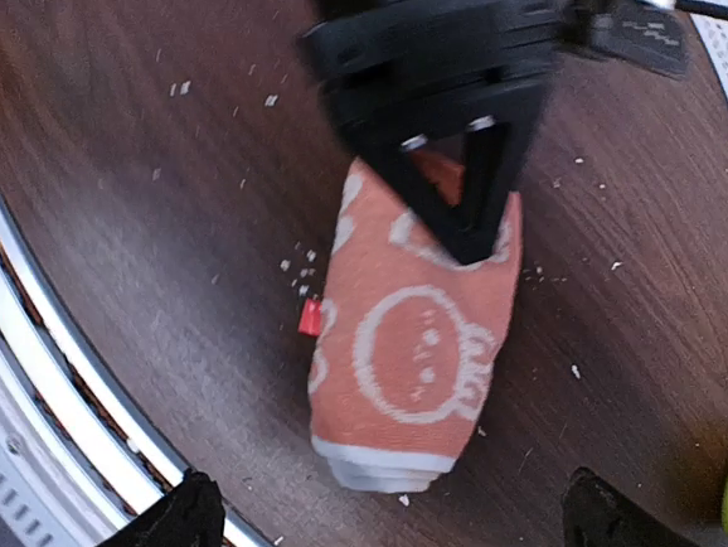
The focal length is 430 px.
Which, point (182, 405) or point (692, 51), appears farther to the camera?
point (692, 51)

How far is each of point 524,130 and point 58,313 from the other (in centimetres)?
23.3

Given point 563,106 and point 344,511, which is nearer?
point 344,511

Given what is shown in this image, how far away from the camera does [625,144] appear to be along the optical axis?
236mm

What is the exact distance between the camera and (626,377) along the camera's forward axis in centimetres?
21.9

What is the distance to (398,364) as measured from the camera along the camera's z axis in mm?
145

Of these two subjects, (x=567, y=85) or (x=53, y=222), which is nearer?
(x=53, y=222)

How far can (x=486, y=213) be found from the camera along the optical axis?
0.493ft

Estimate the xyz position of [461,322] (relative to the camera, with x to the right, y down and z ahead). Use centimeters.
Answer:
(3.7, 1.9, 16.0)

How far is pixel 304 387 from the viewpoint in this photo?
0.653 ft

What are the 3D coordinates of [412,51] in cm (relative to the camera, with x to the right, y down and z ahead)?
(1.1, -5.1, 8.9)

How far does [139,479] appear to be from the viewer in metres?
0.183

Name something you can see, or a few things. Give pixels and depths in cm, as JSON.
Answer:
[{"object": "roll", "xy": [409, 338], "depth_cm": 14.9}]

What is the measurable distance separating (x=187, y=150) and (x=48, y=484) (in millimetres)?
202

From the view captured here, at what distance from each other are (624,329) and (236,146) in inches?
9.57

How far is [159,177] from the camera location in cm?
20.2

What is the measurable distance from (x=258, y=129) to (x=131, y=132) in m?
0.073

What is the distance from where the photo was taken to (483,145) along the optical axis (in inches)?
5.51
